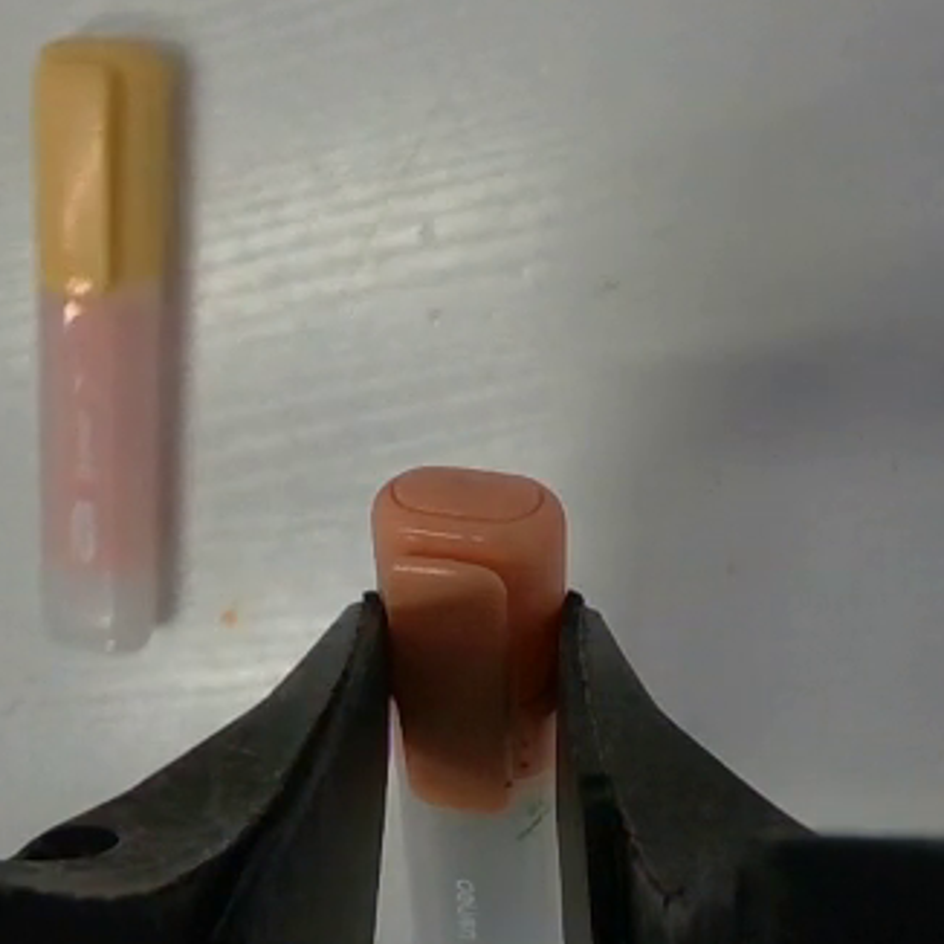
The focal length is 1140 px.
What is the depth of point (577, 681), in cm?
11.5
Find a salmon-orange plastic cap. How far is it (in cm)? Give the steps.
Location: (470, 554)
Edges: (392, 639), (557, 639)
Span in the image = 557 - 392 = 165 px
True span ≈ 2.0 cm
Distance = focal length · true span / span in the image = 1140 · 2.0 / 165 = 13.8 cm
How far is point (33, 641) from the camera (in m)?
0.250
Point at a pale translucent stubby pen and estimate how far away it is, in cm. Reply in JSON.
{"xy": [476, 922], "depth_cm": 16.8}
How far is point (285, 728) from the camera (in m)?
0.101
